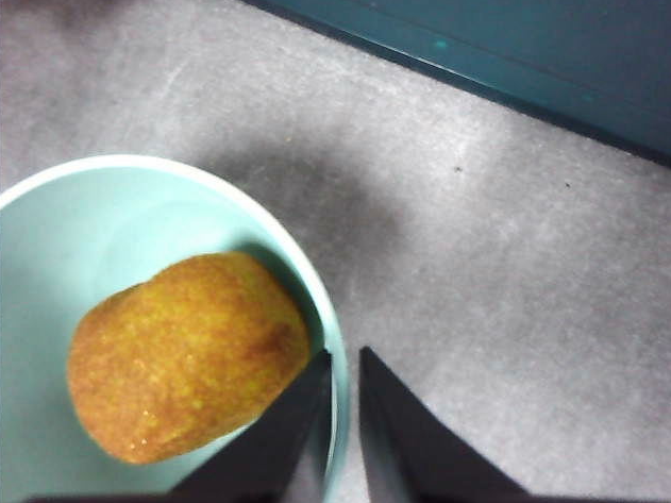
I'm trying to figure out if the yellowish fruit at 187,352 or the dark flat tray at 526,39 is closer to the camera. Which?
the yellowish fruit
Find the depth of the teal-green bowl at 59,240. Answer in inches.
5.6in
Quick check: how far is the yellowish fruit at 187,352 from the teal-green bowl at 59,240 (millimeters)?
54mm
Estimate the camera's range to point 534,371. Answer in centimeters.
15.2cm
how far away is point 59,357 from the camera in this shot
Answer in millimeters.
152mm
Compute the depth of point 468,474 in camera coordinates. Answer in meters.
0.069m
